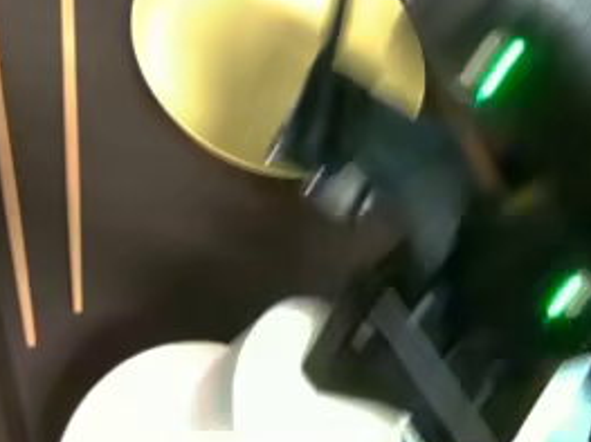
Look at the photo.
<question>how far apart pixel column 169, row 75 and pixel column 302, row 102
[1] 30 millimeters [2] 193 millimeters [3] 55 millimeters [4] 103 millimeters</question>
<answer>2</answer>
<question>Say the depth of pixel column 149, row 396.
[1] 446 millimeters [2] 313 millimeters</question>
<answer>2</answer>
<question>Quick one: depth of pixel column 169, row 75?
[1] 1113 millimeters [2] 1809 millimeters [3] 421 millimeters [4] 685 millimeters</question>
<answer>3</answer>
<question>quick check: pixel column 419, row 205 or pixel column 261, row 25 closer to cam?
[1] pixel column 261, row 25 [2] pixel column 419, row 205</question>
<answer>2</answer>
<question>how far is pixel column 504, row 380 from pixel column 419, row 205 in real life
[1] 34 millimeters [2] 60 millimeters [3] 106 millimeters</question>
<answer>2</answer>
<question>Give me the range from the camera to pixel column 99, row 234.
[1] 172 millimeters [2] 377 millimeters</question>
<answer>2</answer>
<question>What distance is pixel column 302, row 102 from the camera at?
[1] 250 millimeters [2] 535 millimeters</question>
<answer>1</answer>
